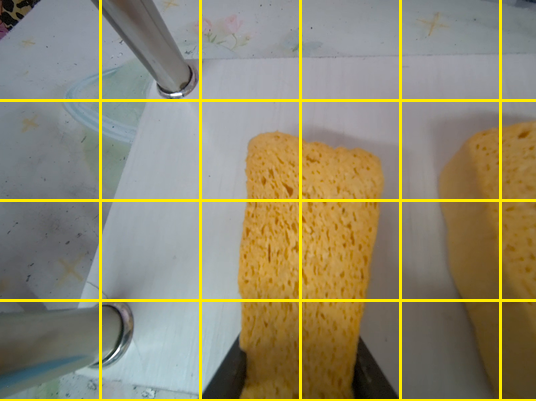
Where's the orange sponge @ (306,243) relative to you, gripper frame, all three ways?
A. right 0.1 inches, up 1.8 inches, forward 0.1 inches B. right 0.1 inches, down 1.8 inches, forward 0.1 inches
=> A.
